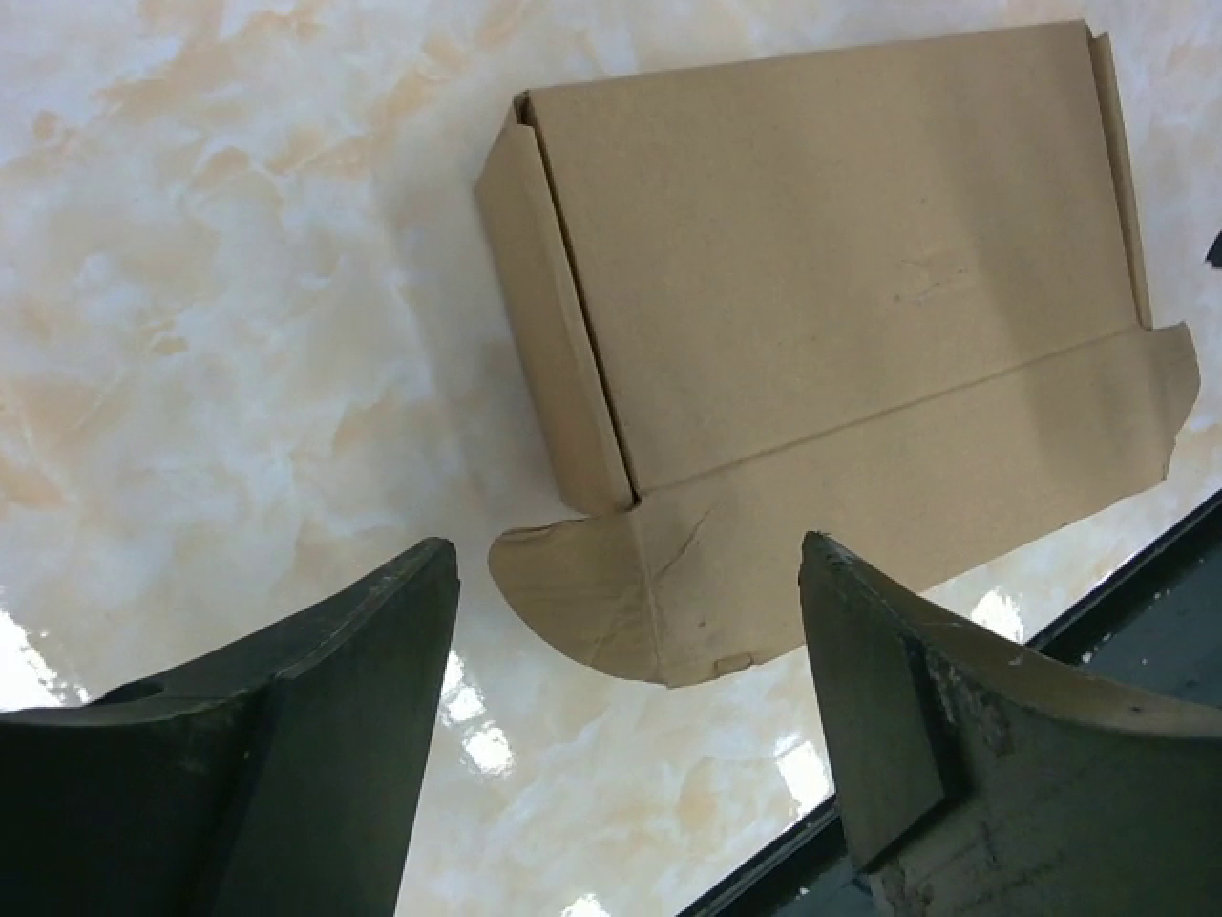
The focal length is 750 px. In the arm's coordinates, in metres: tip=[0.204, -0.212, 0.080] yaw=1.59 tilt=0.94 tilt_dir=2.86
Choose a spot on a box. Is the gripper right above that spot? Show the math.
Box: at (841, 268)
Going straight down, the gripper lands at: (591, 545)
Error right in the image ≈ 0.062 m
Error up in the image ≈ 0.067 m
Image right, in the arm's axes = (cos(yaw), sin(yaw)) = (cos(1.59), sin(1.59)) = (-0.019, 1.000)
Image up, in the arm's axes = (-sin(yaw), cos(yaw)) = (-1.000, -0.019)
Move = error right · image right + error up · image up = 0.062 · (-0.019, 1.000) + 0.067 · (-1.000, -0.019) = (-0.068, 0.061) m
New position = tip + move = (0.204, -0.212) + (-0.068, 0.061) = (0.136, -0.151) m
Distance to move = √((-0.068)² + 0.061²) = 0.091 m
Lined up (within 0.02 m)? 0.091 ≥ 0.02, so no
